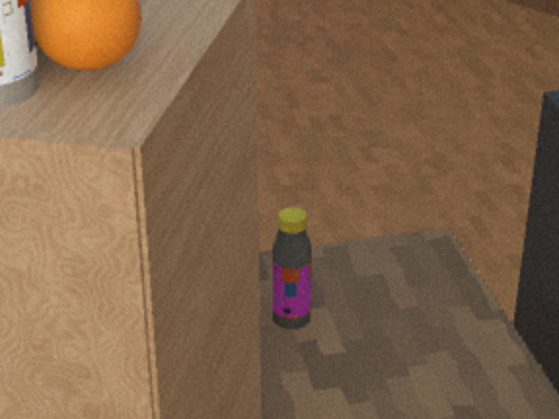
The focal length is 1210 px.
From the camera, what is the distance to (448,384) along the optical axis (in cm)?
124.0

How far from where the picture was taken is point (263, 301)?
136.8 cm

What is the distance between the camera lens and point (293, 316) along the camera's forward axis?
1313mm

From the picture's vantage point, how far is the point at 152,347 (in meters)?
0.75

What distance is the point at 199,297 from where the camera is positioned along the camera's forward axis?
851 millimetres

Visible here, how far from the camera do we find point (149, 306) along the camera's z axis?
0.74m

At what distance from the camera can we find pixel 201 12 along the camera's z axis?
0.85 metres
